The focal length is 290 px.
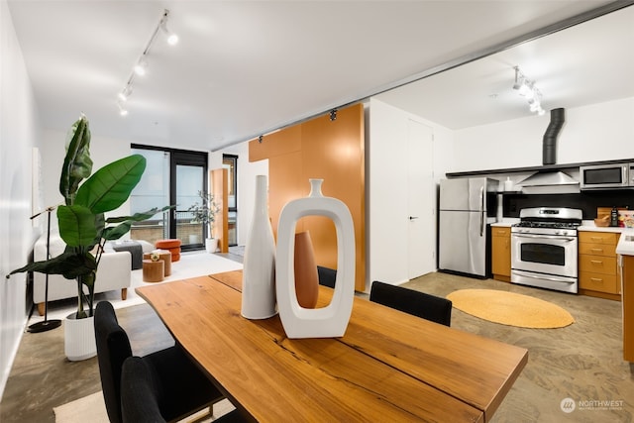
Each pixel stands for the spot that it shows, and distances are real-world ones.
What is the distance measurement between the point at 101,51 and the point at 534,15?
3.85m

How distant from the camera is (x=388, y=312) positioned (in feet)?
3.80

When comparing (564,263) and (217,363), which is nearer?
(217,363)

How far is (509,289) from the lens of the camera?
13.7 feet

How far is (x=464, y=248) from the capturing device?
484 cm

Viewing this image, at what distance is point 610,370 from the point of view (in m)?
2.13

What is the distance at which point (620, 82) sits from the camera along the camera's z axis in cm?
348

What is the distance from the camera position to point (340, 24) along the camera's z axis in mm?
2402

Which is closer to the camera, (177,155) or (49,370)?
(49,370)

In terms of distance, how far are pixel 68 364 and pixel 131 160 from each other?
5.59ft

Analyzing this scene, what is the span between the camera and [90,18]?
2312 millimetres

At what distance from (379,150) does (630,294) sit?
9.08 ft

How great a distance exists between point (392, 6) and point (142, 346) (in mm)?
3401

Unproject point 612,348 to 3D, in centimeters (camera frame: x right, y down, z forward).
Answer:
(253, 117, 246)

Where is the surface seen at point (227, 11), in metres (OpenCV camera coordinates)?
(-0.70, -1.56, 2.24)

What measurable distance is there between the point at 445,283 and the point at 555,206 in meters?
2.22

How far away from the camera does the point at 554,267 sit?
13.4 ft

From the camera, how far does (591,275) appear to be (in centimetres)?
381

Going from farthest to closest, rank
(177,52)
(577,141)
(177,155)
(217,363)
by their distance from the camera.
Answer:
(177,155) > (577,141) > (177,52) > (217,363)

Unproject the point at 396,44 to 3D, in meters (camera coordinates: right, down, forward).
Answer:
(0.74, -1.56, 2.69)

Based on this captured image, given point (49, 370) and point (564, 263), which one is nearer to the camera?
point (49, 370)

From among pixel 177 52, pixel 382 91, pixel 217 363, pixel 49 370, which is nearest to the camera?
pixel 217 363

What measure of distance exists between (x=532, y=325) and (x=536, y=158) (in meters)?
3.07
